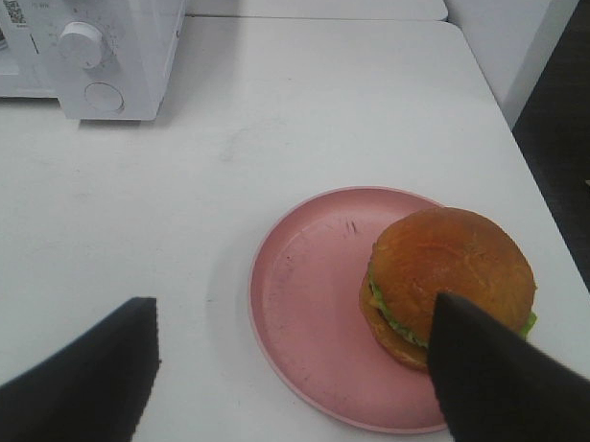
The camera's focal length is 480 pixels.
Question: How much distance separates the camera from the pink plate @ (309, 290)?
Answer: 15.7 in

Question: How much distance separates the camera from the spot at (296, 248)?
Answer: 16.6 in

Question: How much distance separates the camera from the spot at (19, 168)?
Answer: 18.9 in

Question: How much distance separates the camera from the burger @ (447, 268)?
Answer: 12.0 in

